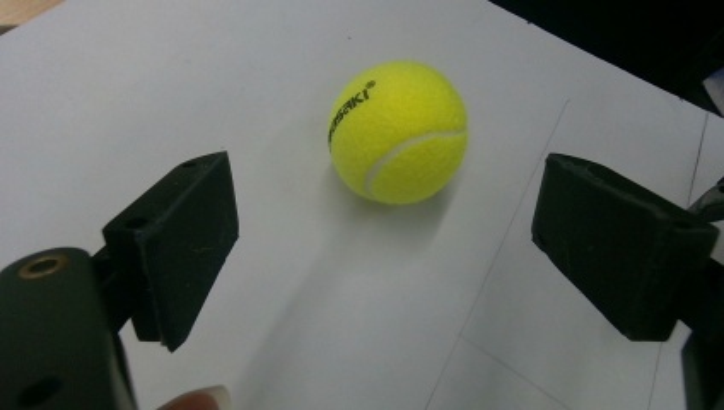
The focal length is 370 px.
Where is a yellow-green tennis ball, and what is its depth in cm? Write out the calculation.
Location: (398, 118)
Edge pixels: (397, 62), (397, 202)
Size in pixels = 202 - 62 = 140 px
Actual size ≈ 6.1 cm
Distance = focal length × actual size / size in pixels = 370 × 6.1 / 140 = 16.1 cm
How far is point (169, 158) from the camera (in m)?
0.192
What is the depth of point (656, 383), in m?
0.181
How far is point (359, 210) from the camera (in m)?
0.197
